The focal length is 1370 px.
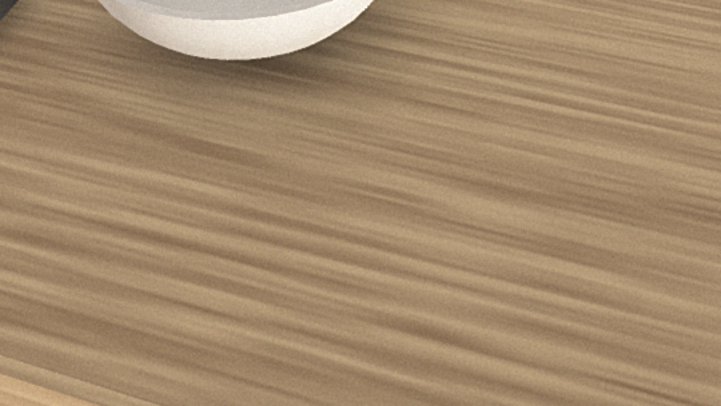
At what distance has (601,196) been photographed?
288mm

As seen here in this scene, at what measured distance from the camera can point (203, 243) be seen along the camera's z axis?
27.9 centimetres

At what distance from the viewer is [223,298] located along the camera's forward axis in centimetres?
26.7

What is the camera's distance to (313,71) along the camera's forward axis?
32.7cm

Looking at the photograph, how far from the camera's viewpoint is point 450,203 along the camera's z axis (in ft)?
0.942

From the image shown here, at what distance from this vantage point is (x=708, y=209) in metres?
0.284

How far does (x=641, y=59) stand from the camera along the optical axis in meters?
0.327

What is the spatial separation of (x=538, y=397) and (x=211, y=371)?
60 millimetres

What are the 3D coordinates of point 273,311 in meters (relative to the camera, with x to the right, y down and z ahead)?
(-0.017, 0.021, 0.264)

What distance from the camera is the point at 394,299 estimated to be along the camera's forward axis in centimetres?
26.5

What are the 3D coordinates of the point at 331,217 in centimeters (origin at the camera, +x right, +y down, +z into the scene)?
(-0.6, 0.3, 28.5)

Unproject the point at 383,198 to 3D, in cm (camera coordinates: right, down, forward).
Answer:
(0.5, -0.1, 28.9)

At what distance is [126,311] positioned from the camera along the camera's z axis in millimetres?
265
